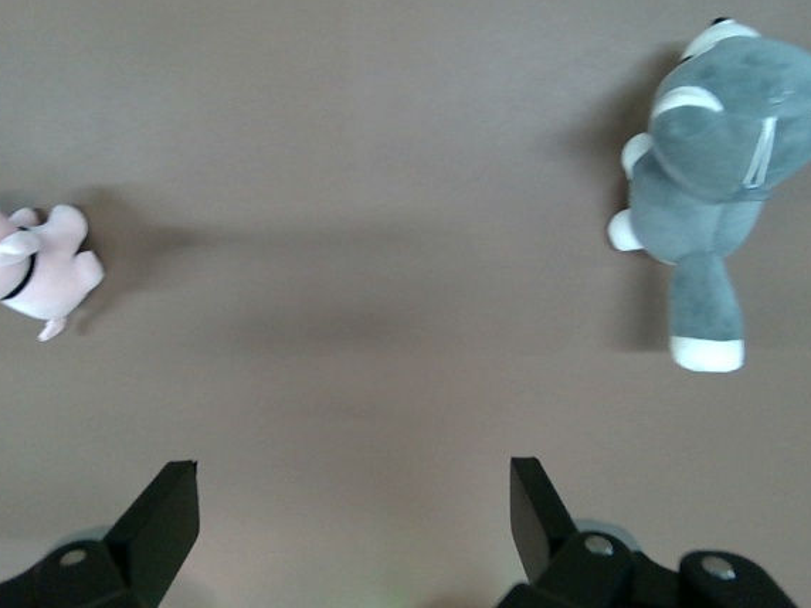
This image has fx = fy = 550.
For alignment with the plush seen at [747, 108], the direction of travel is right.
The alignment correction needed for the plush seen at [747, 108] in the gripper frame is 24.8 cm to the right and 14.3 cm up.
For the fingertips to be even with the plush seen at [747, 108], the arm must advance 21.0 cm.
